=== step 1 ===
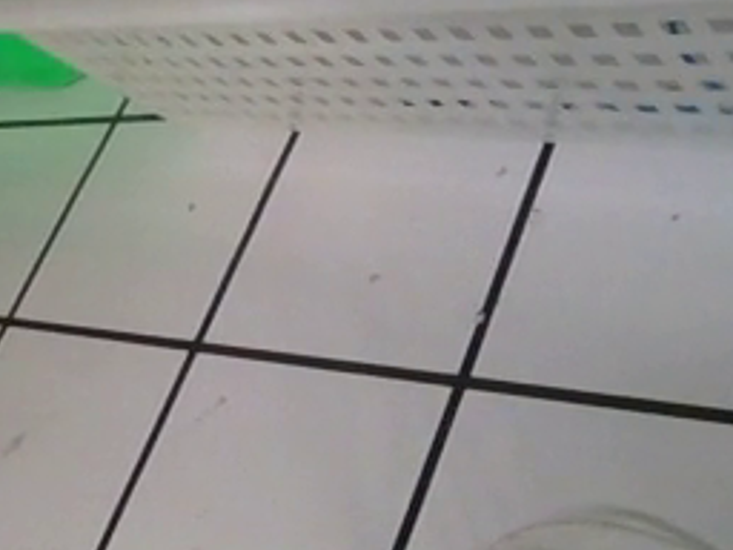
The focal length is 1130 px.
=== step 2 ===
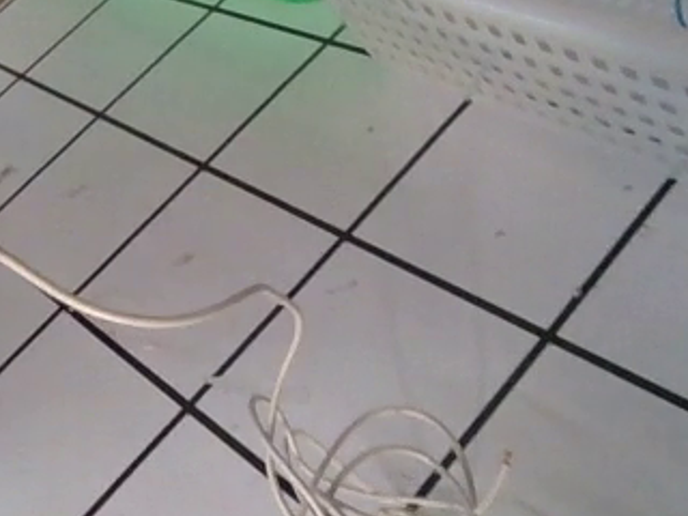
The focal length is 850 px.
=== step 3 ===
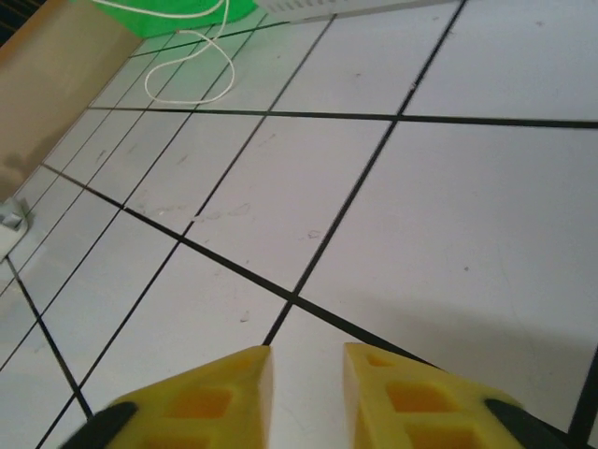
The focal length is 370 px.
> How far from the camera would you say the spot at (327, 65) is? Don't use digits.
Twenty-four centimetres
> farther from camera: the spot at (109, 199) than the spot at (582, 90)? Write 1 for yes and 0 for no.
1
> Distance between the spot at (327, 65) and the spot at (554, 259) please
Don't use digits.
Eighteen centimetres
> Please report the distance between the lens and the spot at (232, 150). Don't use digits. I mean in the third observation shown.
Twenty-five centimetres
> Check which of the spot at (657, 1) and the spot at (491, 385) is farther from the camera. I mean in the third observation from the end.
The spot at (491, 385)
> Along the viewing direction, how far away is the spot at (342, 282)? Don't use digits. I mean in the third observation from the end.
Thirty-six centimetres
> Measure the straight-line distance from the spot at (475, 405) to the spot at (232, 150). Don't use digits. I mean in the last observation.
Twenty-two centimetres
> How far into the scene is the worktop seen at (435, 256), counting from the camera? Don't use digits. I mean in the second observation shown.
Thirty-five centimetres
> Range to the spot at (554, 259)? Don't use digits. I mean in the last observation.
Eleven centimetres
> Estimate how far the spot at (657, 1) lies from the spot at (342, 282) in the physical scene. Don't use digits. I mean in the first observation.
Sixteen centimetres
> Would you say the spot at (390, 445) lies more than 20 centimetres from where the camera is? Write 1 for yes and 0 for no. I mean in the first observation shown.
1
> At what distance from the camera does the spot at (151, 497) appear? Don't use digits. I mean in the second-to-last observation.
Thirty-two centimetres
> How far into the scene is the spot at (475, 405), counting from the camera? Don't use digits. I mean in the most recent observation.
Six centimetres
